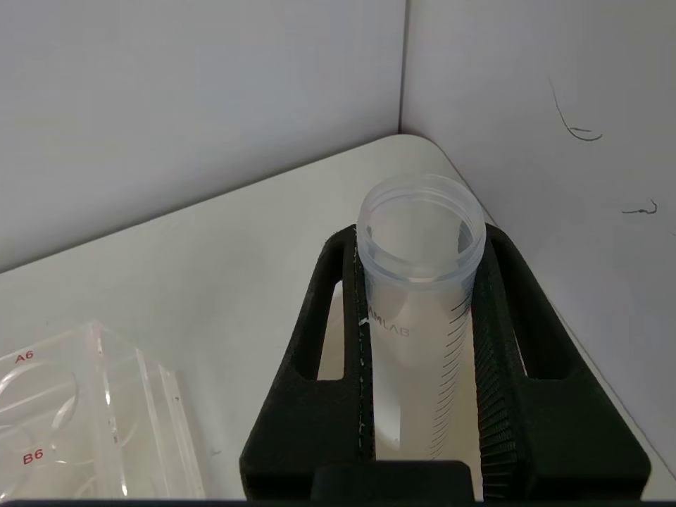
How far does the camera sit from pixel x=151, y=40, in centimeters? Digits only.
22.0

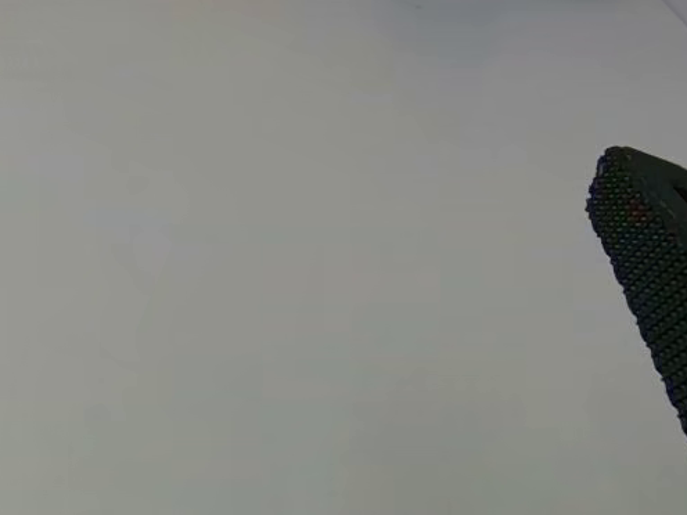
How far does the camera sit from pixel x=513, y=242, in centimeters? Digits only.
34.7

